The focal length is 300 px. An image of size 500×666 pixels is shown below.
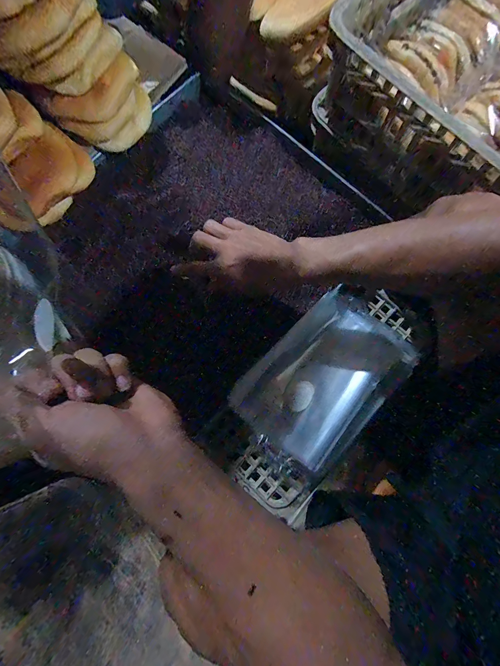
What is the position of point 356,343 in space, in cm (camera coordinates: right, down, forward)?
(15.6, 1.5, 43.6)

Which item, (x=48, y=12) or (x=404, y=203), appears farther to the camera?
(x=404, y=203)

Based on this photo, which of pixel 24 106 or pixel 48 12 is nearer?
pixel 48 12

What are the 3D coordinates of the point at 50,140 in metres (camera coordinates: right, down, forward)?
(-0.290, -0.279, 0.432)

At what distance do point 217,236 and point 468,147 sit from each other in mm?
332

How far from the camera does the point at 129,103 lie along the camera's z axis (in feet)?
1.500

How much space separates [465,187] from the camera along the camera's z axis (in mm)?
404

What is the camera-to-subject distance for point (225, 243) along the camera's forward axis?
0.370 metres

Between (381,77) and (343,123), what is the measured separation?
100 mm

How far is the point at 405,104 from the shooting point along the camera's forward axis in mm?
400

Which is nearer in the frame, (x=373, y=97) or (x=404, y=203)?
(x=373, y=97)

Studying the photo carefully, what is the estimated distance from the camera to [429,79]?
45.8cm

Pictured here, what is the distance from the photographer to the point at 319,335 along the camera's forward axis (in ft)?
1.431

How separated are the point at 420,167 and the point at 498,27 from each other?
0.281m

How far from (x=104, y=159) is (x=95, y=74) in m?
0.107

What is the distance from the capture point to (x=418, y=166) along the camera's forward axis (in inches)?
17.33

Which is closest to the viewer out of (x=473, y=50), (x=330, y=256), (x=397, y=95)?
(x=330, y=256)

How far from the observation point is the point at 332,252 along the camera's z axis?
350 mm

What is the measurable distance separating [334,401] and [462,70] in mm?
550

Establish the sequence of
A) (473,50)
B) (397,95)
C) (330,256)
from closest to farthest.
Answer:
(330,256), (397,95), (473,50)

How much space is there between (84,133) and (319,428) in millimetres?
568

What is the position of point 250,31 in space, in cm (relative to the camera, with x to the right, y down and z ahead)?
(0.0, -55.1, 54.3)

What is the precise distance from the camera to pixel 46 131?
428 millimetres
